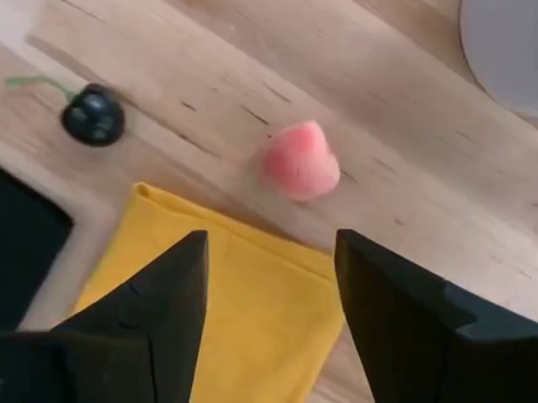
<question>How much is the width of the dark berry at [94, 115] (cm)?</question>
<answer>2.4 centimeters</answer>
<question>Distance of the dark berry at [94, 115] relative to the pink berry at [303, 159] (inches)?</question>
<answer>3.4 inches</answer>
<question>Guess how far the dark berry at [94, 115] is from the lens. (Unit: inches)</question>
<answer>6.5 inches</answer>
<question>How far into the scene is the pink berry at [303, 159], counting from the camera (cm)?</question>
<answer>16.1 centimeters</answer>
